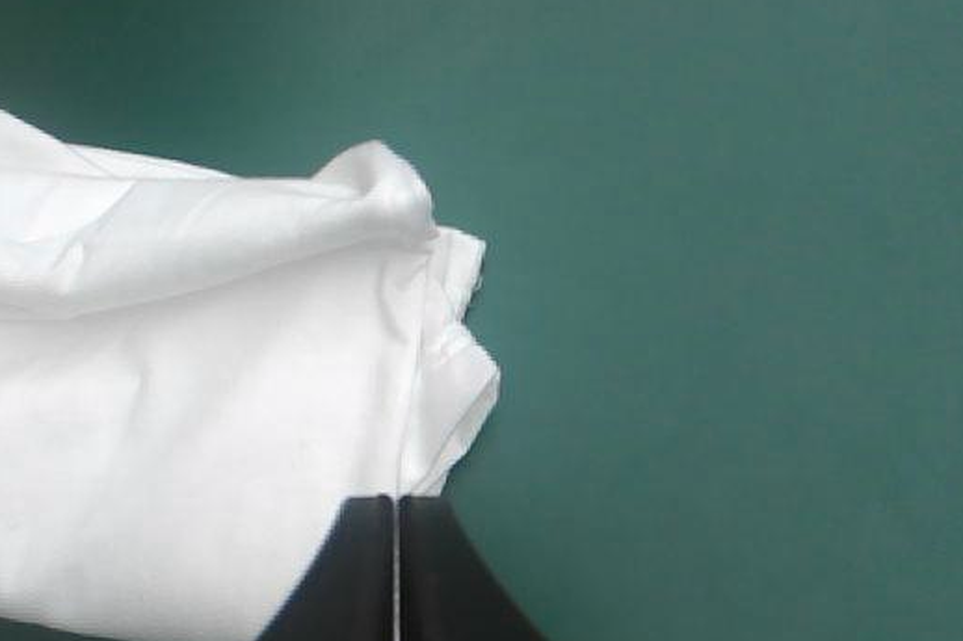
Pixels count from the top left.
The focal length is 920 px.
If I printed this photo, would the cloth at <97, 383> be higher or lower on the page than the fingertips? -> Higher.
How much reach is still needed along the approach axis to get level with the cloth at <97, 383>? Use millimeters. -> Approximately 158mm.
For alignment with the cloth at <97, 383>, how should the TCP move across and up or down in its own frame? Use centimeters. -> Left 8.9cm, down 4.6cm.
